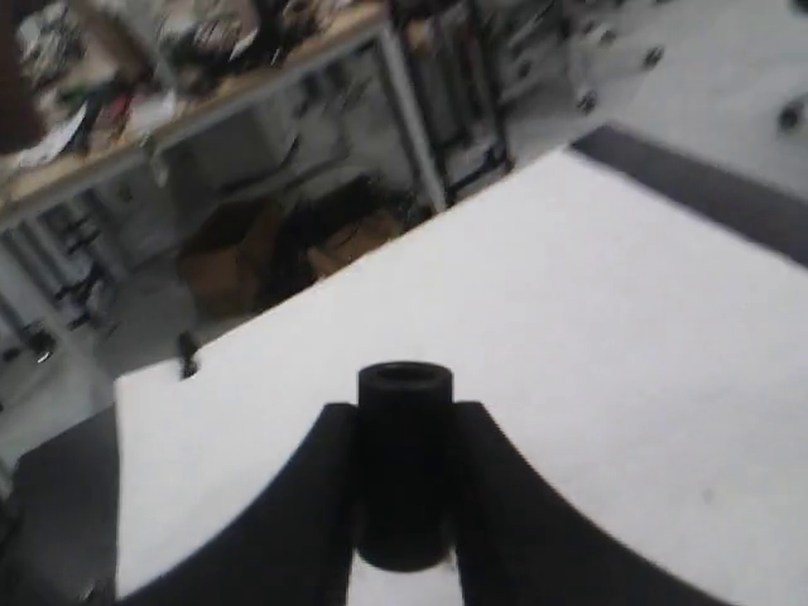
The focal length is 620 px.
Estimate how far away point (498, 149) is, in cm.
237.1
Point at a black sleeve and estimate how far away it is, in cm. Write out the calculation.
Location: (404, 395)
Opposite edges: (405, 361), (405, 571)
Size in pixels = 571 - 361 = 210 px
Actual size: about 3.5 cm
Depth = focal length * actual size / size in pixels = 620 * 3.5 / 210 = 10.3 cm
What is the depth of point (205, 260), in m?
2.124
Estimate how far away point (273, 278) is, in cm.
222.0
